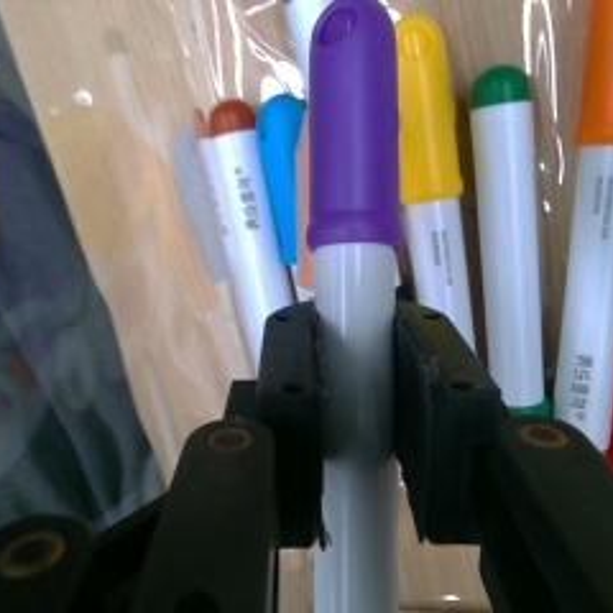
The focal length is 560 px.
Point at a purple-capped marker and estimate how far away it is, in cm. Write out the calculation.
Pixel: (353, 233)
Opposite edges: (315, 305), (394, 305)
Span in pixels = 394 − 315 = 79 px
Actual span ≈ 1.4 cm
Depth = focal length × actual span / span in pixels = 560 × 1.4 / 79 = 9.9 cm
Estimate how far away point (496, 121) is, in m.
0.14
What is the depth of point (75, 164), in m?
0.19
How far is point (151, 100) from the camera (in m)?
0.17
